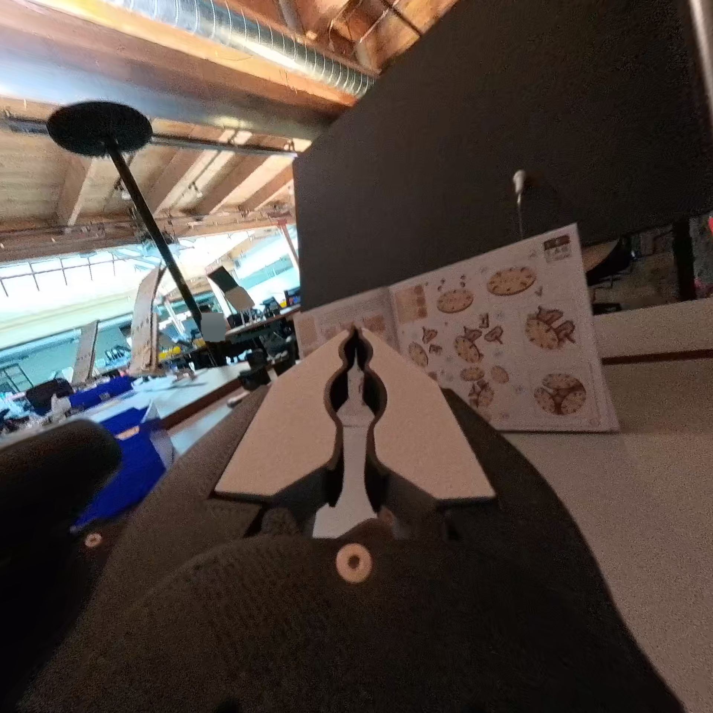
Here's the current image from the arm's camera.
viewer distance to the spot at pixel x=298, y=62: 251.2 cm
spatial distance the spot at pixel x=548, y=320 to the spot at pixel x=560, y=52: 22.8 cm
depth of the spot at pixel x=347, y=367: 13.2 cm
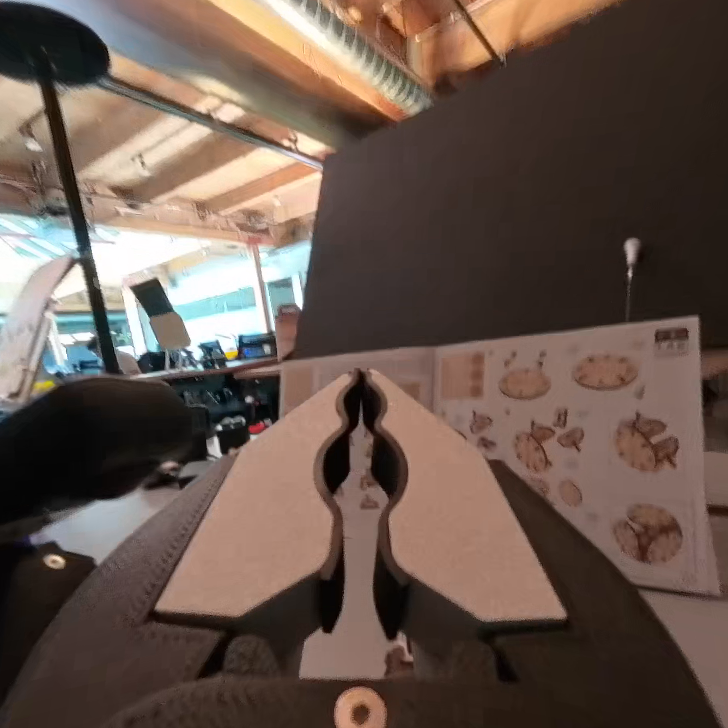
viewer distance to the spot at pixel x=428, y=643: 6.9 cm
spatial distance the spot at pixel x=655, y=74 to the spot at pixel x=272, y=454: 42.8 cm
depth of the spot at pixel x=721, y=717: 17.2 cm
